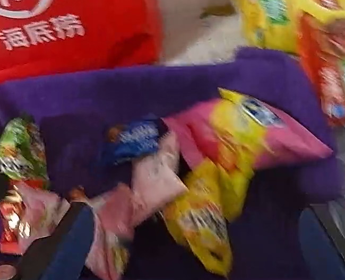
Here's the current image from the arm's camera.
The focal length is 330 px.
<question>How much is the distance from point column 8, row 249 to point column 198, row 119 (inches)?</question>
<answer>8.3 in</answer>
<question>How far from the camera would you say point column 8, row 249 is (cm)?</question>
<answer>26.3 cm</answer>
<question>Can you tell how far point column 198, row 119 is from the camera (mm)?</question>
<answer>272 mm</answer>
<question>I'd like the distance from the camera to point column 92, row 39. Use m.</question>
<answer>0.309 m</answer>
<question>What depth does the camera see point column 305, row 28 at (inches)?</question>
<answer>11.4 in</answer>
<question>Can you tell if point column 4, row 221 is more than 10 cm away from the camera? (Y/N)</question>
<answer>Y</answer>
